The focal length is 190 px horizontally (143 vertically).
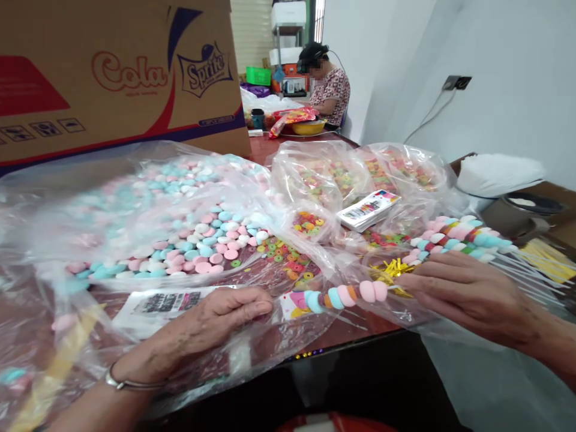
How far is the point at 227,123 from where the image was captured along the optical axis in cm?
66.8

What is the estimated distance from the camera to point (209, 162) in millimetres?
525

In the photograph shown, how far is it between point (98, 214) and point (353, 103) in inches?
103.69

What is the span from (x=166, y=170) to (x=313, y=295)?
1.643ft

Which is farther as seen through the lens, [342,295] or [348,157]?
[348,157]

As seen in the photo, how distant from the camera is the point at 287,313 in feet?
0.690

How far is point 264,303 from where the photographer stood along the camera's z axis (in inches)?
8.82

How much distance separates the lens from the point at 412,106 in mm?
1340

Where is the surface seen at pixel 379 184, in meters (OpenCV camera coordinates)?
(0.248, -0.115, 0.502)

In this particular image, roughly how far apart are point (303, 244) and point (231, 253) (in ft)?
0.482

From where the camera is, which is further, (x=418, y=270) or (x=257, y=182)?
(x=257, y=182)

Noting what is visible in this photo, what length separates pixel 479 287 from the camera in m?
0.152

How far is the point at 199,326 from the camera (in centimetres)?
19.3

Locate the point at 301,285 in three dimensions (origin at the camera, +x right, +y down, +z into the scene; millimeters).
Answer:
(22, 150, 308)

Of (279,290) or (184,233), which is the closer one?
(279,290)

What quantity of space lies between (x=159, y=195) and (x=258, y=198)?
0.759ft

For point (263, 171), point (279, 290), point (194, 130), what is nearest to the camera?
point (279, 290)

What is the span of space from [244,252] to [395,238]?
1.023 feet

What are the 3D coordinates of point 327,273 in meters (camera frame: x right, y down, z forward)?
(0.066, 0.128, 0.316)

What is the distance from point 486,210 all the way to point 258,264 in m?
0.494

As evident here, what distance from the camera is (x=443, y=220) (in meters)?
0.363

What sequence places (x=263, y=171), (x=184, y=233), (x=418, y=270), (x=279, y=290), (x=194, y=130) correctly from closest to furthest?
(x=418, y=270) < (x=279, y=290) < (x=184, y=233) < (x=263, y=171) < (x=194, y=130)

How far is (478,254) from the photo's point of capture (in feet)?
0.984
